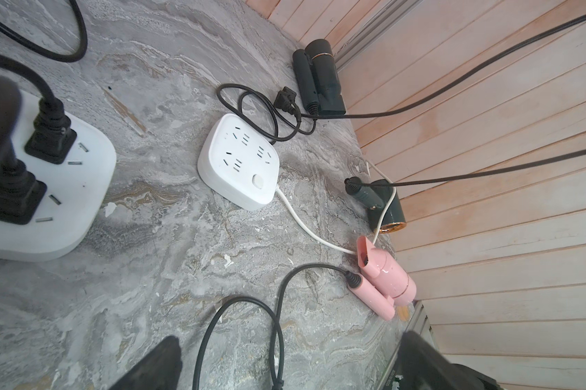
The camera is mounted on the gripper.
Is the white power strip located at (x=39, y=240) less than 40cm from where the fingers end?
Yes.
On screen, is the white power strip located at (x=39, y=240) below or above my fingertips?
Above.
